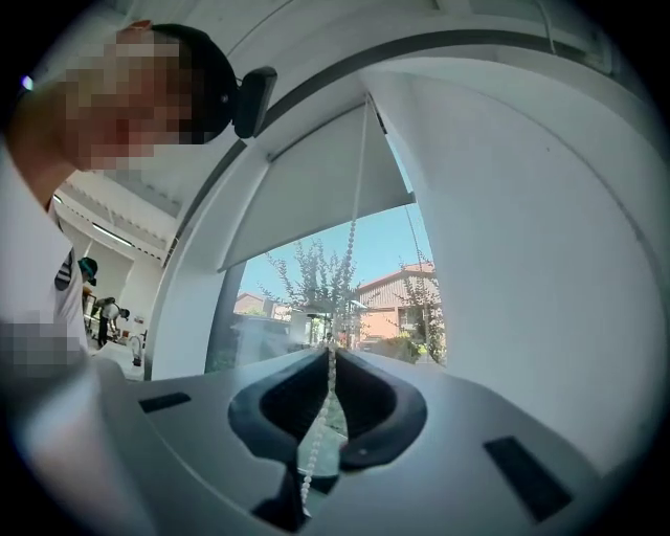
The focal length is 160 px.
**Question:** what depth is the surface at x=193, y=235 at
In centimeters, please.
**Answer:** about 51.2 centimeters

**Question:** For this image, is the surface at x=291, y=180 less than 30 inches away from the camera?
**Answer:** yep

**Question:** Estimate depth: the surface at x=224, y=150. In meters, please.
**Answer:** about 0.965 meters

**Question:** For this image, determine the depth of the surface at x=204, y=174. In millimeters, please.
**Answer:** about 1146 millimeters

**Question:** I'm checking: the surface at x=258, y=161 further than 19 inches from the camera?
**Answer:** yep

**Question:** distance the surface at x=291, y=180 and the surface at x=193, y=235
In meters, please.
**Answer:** about 0.461 meters

